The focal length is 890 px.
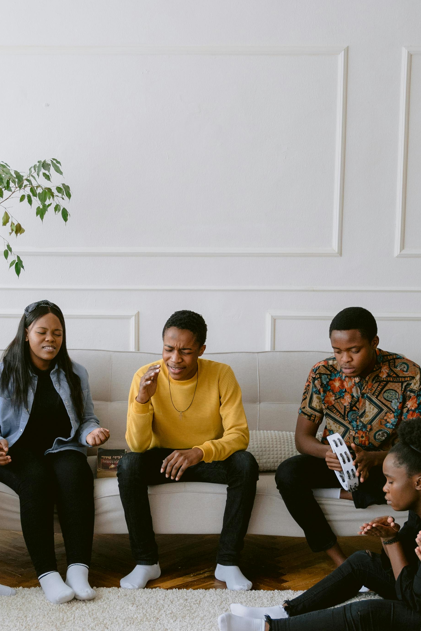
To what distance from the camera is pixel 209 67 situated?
4.10 meters

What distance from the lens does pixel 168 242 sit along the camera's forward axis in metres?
4.15

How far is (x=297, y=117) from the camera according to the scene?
4.14m

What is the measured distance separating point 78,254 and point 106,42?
960 millimetres

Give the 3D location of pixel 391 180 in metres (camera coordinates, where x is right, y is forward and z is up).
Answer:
(0.83, 4.20, 0.62)

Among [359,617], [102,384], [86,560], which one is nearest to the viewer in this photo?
[359,617]

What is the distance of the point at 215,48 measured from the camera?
4.08 m

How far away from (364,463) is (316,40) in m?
1.98

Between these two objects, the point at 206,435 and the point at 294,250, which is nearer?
the point at 206,435

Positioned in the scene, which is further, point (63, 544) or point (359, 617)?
point (63, 544)

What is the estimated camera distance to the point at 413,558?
2.66 m

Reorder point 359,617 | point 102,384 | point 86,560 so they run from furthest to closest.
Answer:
point 102,384
point 86,560
point 359,617

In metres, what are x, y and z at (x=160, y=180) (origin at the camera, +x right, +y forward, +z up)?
(-0.23, 4.13, 0.62)

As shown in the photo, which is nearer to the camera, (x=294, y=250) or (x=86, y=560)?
(x=86, y=560)

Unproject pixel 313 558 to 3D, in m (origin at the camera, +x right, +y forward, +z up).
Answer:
(0.41, 3.59, -0.98)

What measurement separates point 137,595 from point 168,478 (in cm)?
44

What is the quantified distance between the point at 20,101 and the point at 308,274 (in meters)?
1.54

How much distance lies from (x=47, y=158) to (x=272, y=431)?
1630 millimetres

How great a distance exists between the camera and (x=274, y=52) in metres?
4.11

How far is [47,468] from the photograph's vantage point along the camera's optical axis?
3254 mm

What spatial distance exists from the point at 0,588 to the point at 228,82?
2413mm

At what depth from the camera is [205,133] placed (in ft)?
13.5

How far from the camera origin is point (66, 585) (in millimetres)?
3066
